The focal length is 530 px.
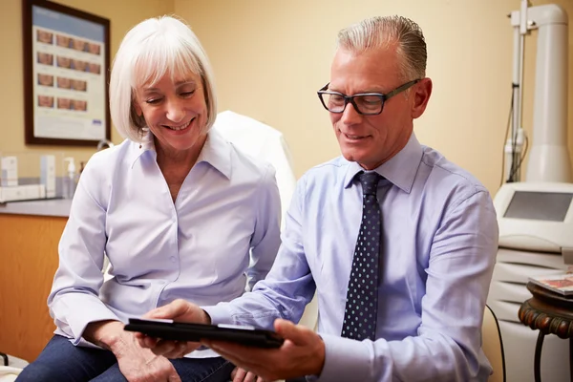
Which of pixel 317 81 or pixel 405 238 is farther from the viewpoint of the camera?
pixel 317 81

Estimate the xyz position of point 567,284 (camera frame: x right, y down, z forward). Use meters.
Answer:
(0.88, 0.29, 1.65)

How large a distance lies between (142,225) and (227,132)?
34.2 inches

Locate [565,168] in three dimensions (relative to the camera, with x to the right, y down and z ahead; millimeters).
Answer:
(1325, -106, 2492)

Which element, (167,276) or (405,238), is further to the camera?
(167,276)

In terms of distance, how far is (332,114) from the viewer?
3.83 feet

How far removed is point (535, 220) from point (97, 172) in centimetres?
171

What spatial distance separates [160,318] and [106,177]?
1.95 feet

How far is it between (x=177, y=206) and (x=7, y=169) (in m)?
1.60

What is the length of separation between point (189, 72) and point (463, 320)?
0.92m

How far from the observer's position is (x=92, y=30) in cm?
335

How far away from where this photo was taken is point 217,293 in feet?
4.81

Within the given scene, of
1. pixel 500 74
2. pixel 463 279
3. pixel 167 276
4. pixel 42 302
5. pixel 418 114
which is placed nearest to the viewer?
pixel 463 279

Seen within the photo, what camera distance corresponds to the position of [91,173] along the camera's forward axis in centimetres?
148

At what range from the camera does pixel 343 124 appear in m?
1.13

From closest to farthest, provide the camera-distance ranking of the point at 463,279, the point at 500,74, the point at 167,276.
the point at 463,279
the point at 167,276
the point at 500,74

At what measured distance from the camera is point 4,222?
2488mm

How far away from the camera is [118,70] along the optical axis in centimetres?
144

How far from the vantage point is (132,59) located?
1396 mm

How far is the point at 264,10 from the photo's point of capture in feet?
12.2

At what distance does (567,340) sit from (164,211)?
1.71 meters

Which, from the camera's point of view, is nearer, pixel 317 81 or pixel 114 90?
pixel 114 90

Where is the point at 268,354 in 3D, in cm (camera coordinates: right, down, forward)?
(-3, 26, 83)
